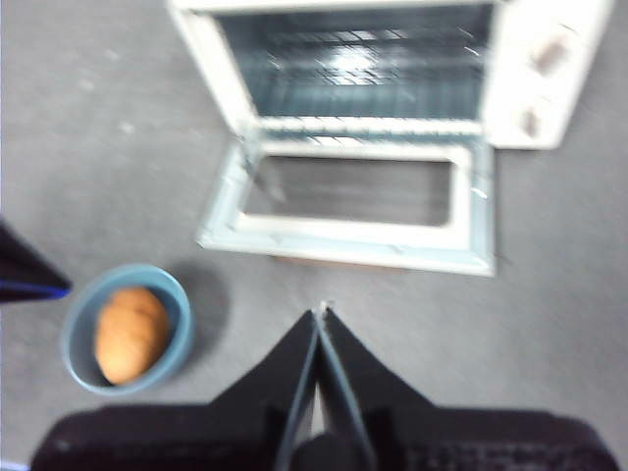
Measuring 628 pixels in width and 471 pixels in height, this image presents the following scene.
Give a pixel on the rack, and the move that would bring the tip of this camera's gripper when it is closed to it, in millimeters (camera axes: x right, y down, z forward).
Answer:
[363,82], offset (46, -193, 356)

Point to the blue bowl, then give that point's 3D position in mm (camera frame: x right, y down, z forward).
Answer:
(178, 329), at (-145, 96, 449)

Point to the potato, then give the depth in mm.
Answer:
(130,335), 403 mm

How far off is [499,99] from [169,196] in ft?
1.28

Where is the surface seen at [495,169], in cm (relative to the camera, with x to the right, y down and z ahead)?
(19.4, -7.3, 49.8)

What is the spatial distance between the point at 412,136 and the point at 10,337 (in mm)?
495

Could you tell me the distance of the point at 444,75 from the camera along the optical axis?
460 mm

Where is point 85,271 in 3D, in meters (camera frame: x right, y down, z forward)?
(-0.273, 0.043, 0.515)

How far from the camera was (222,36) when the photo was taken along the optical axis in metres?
0.42

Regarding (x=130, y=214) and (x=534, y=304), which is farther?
(x=130, y=214)

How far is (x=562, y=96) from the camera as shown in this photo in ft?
1.33

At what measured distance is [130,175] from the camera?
1.903 feet

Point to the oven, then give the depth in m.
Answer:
[549, 59], 0.366 m

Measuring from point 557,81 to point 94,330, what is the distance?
0.49 metres

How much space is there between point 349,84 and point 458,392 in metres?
0.34

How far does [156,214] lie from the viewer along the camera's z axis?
1.778 feet

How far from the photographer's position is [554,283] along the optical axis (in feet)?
1.39

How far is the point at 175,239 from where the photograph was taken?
51.8 cm

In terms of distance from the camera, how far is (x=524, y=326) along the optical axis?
1.335ft

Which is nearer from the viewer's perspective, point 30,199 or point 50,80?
point 30,199

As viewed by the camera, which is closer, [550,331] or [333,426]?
[333,426]
